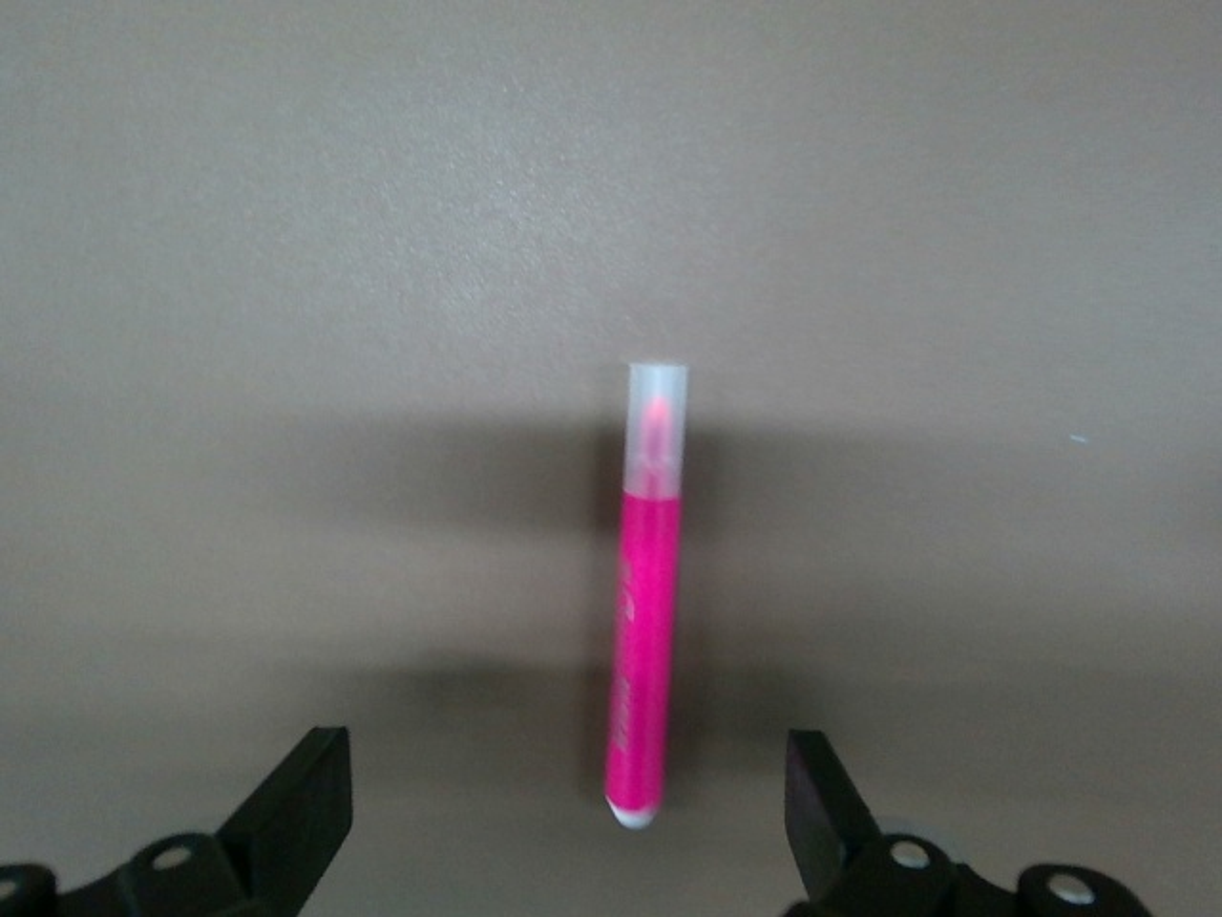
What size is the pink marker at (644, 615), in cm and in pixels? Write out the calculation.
Real size: about 13.2 cm
Endpoints: (632, 828), (660, 366)
Size in pixels = sqrt((660 - 632)^2 + (828 - 366)^2) = 463 px
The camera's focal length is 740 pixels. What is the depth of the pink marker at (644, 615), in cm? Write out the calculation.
Distance from the camera = focal length * real size / size in pixels = 740 * 13.2 / 463 = 21.1 cm
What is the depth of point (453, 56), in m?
0.185
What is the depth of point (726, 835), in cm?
22.6
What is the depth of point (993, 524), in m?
0.213
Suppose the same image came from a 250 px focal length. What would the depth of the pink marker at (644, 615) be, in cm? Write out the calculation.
Distance from the camera = focal length * real size / size in pixels = 250 * 13.2 / 463 = 7.1 cm
